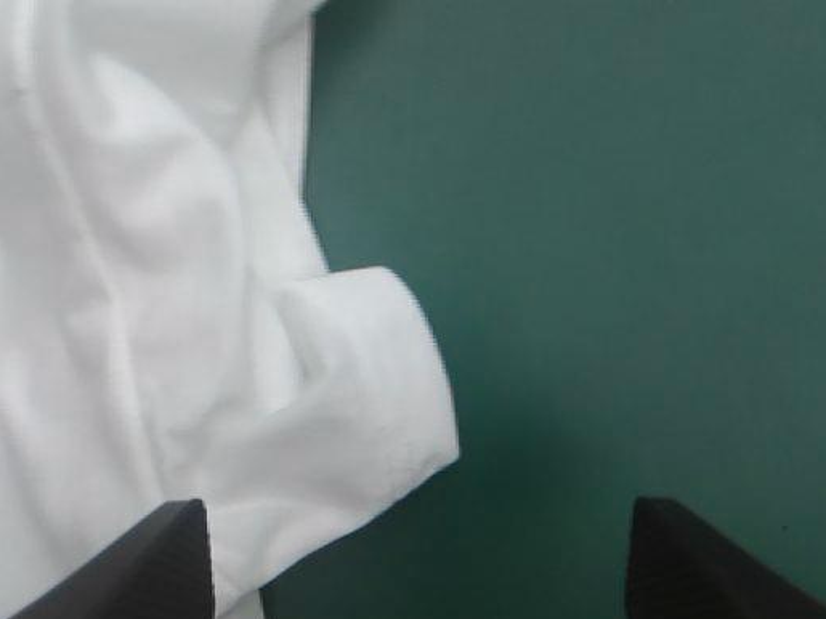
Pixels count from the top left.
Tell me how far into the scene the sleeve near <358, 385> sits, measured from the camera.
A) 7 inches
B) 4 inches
A) 7 inches
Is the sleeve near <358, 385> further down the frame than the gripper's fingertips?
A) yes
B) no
B) no
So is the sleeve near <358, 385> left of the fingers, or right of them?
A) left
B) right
A) left
